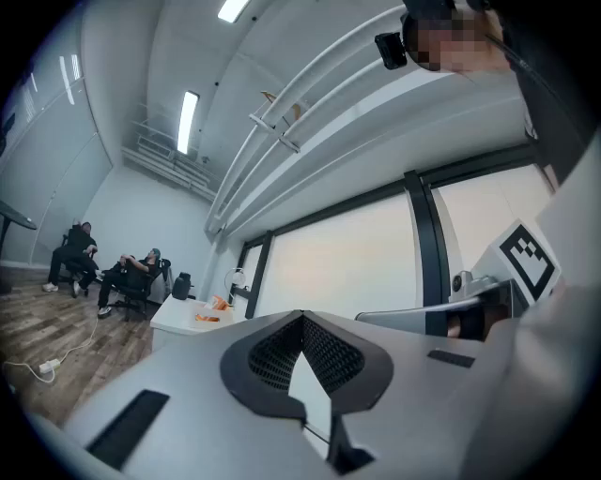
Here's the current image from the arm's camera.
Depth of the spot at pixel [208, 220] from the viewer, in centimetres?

245.7cm

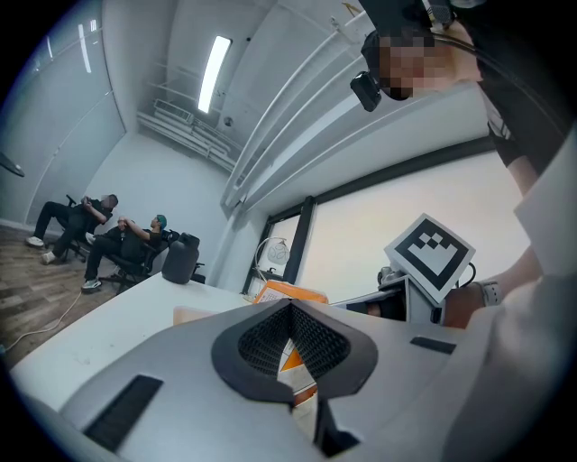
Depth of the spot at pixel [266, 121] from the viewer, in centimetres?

93.2cm

